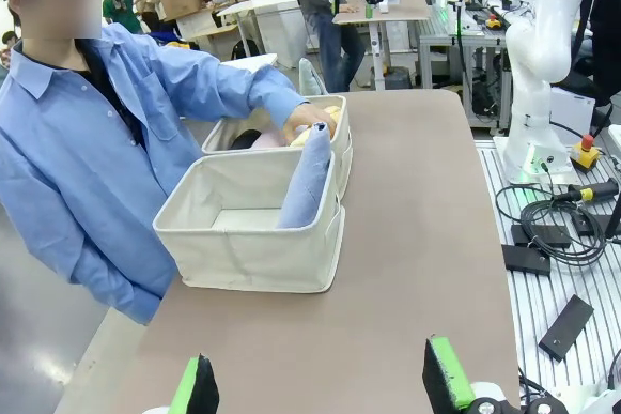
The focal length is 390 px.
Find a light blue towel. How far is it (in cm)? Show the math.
Position in the image: (306, 187)
Edge pixels: (294, 173), (324, 183)
Apparent size = √((324 - 294)² + (183 - 173)²) = 32 px
Actual size ≈ 5.4 cm
Distance from the camera = focal length · actual size / apparent size = 390 · 5.4 / 32 = 65.8 cm
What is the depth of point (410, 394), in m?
0.470
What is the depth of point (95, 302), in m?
2.109
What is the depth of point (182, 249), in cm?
62.7
